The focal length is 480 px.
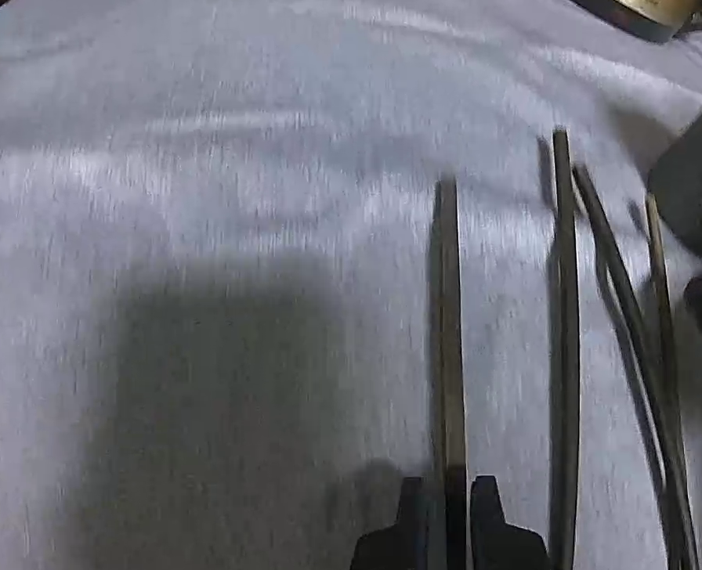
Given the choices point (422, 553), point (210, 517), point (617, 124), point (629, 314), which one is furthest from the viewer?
point (617, 124)

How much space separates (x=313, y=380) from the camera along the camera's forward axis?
0.15m

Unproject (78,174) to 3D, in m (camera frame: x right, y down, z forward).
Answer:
(-0.115, -0.050, 0.176)

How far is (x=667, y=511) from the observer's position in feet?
0.44

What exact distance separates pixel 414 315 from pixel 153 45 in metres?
0.21

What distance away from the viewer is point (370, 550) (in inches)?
3.23

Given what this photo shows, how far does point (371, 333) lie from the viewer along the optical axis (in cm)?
15.7

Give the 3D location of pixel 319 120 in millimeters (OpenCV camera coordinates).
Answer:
(-16, -74, 207)

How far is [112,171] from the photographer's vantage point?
179 mm

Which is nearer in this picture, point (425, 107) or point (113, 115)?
point (113, 115)

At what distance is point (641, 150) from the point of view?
24.6 centimetres

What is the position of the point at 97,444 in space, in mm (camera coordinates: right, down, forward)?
(-80, 44, 127)

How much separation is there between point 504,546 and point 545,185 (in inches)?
6.87

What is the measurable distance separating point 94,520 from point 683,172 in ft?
0.94

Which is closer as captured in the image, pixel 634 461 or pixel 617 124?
pixel 634 461

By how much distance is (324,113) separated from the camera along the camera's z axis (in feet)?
0.69

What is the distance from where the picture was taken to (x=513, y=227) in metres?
0.19

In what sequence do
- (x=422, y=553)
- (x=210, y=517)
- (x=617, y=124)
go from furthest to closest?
(x=617, y=124)
(x=210, y=517)
(x=422, y=553)

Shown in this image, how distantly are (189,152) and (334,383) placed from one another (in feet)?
0.38

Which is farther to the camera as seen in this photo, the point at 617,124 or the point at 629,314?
the point at 617,124

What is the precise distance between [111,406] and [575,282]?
0.17 metres

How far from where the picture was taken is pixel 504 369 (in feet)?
0.52

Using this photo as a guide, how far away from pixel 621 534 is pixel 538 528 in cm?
3.5
